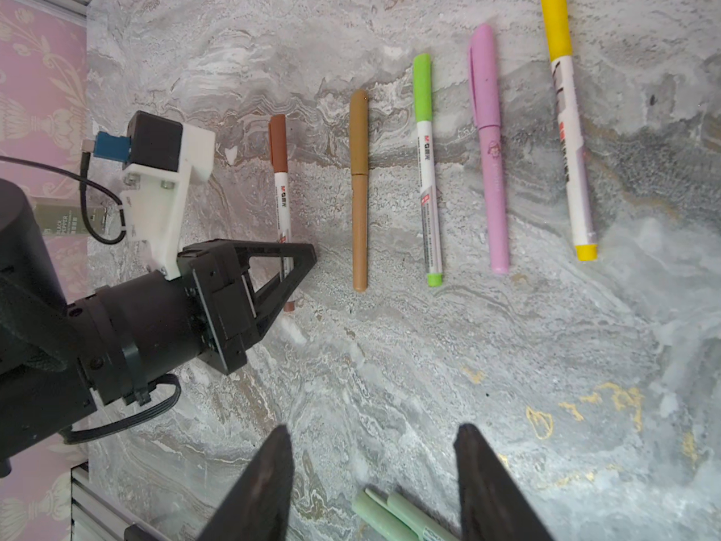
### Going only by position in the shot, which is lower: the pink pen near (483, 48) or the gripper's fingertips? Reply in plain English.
The gripper's fingertips are lower in the shot.

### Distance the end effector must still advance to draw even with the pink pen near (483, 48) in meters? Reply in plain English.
0.184m from the fingertips.

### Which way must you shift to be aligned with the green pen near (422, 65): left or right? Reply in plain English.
I'm going with right.

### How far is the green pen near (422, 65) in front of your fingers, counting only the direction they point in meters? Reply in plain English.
Approximately 0.207m.

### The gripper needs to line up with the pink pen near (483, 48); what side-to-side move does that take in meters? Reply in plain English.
Looks like 0.069m to the right.

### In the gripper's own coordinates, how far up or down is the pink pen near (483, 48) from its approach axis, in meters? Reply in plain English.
It's 0.075m up in the gripper's frame.

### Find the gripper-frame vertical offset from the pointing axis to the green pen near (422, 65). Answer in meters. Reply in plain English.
The gripper should go 0.064m up.

